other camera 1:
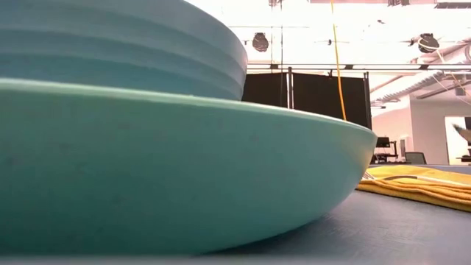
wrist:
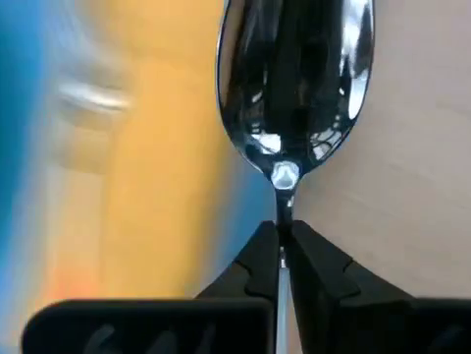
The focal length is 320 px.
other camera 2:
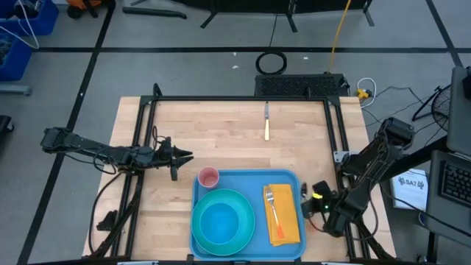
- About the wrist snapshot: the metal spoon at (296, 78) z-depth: 3.7 in
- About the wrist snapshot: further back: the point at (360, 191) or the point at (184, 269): the point at (184, 269)
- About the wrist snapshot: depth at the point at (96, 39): 6.8 in
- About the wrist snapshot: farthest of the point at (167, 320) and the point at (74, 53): the point at (74, 53)
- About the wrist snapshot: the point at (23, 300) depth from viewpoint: 8.0 in
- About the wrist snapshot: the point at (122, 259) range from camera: 6.5 in
